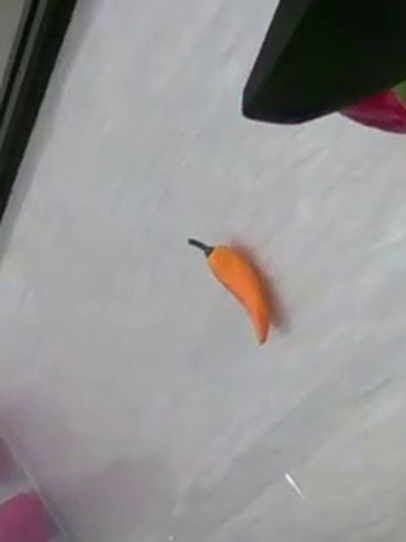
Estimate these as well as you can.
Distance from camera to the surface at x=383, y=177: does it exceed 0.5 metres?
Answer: no
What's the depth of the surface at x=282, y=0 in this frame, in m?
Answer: 0.099
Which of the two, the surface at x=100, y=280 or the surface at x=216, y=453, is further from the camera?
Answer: surface at x=100, y=280
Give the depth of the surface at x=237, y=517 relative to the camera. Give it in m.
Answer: 0.344
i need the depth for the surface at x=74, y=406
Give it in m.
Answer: 0.440
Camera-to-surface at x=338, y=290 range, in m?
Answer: 0.289
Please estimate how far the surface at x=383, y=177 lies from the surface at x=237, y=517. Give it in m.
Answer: 0.197
